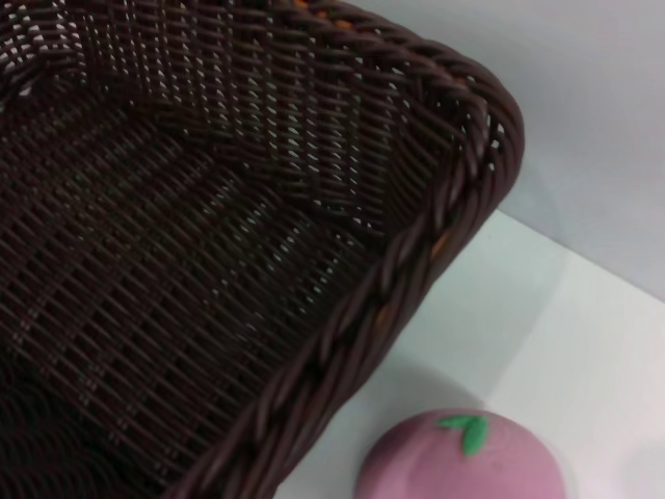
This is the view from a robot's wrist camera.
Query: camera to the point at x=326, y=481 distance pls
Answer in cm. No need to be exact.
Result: About 23 centimetres from the camera.
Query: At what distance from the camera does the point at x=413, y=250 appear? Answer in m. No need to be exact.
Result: I'd say 0.16 metres.
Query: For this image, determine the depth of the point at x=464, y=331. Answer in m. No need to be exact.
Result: The point at x=464, y=331 sits about 0.26 metres away.
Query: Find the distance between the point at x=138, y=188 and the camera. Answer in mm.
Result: That's 300 millimetres.
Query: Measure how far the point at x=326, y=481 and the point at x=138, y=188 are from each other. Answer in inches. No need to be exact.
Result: Roughly 6 inches in a straight line.
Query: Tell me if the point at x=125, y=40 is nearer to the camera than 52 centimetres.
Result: Yes.
